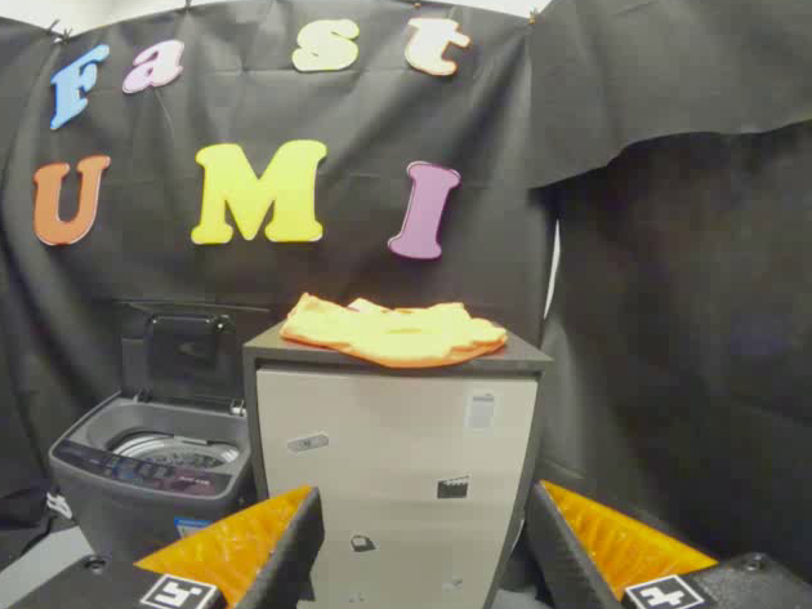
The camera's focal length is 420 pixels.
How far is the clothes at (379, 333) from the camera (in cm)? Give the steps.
True size ≈ 29.1 cm
Endpoints: (280, 328), (506, 340)
Apparent size = √((506 − 280)² + (340 − 328)²) = 226 px
Distance = focal length × true size / apparent size = 420 × 29.1 / 226 = 54.1 cm
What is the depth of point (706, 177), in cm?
53.0
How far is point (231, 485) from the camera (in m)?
0.561
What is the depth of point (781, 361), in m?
0.426
